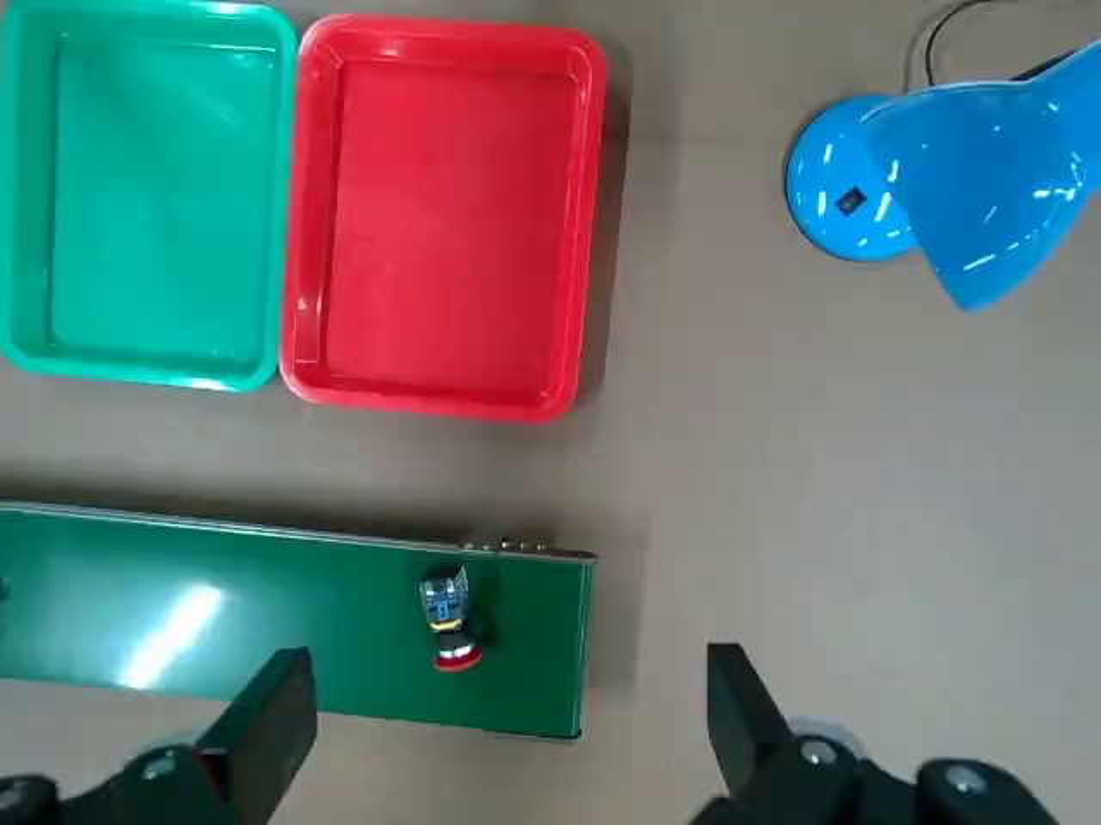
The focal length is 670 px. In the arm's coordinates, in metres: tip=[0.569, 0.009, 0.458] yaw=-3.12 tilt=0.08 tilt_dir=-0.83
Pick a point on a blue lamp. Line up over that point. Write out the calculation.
Blue lamp: pixel (969, 172)
Spot straight below the gripper: (572, 448)
Offset right in the picture ≈ 0.180 m
Offset up in the picture ≈ 0.151 m
Picture right, in the arm's axes = (cos(yaw), sin(yaw)) = (cos(-3.12), sin(-3.12)) = (-1.000, -0.022)
Picture up, in the arm's axes = (-sin(yaw), cos(yaw)) = (0.022, -1.000)
Move = offset right × picture right + offset up × picture up = 0.180 × (-1.000, -0.022) + 0.151 × (0.022, -1.000) = (-0.177, -0.155) m
New position = tip + move = (0.569, 0.009) + (-0.177, -0.155) = (0.392, -0.146) m
Length of the move = √((-0.177)² + (-0.155)²) = 0.235 m
Lined up already (within 0.02 m)? 0.235 ≥ 0.02, so no
